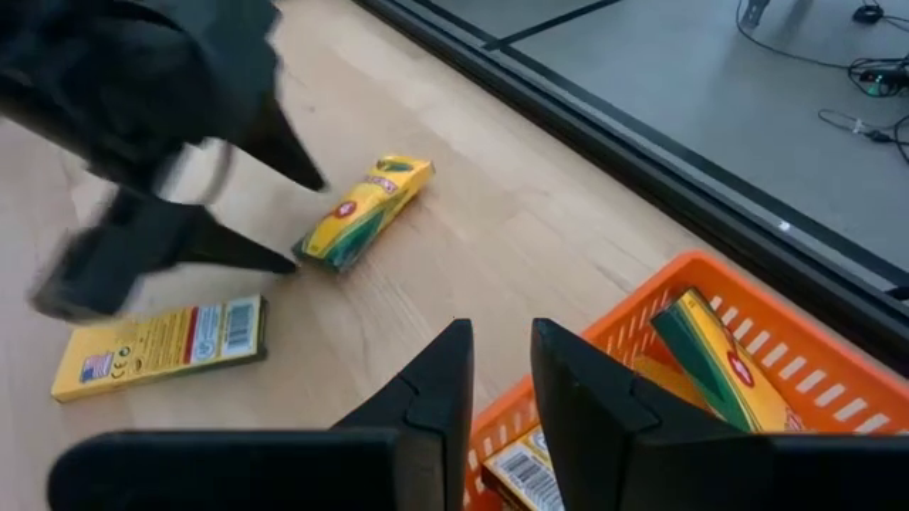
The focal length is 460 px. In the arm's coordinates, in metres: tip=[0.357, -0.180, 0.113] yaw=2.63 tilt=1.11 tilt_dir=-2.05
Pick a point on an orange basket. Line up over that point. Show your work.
Orange basket: pixel (847, 396)
Going straight down, the gripper lands at: (498, 440)
Gap right in the picture ≈ 0.127 m
Gap up in the picture ≈ 0.015 m
Picture right, in the arm's axes = (cos(yaw), sin(yaw)) = (cos(2.63), sin(2.63)) = (-0.872, 0.490)
Picture up, in the arm's axes = (-sin(yaw), cos(yaw)) = (-0.490, -0.872)
Move = gap right · picture right + gap up · picture up = 0.127 · (-0.872, 0.490) + 0.015 · (-0.490, -0.872) = (-0.118, 0.049) m
Target = tip + move = (0.357, -0.180) + (-0.118, 0.049) = (0.239, -0.131) m
Distance to move = √((-0.118)² + 0.049²) = 0.128 m
Lined up to begin with (within 0.02 m)? 0.128 ≥ 0.02, so no
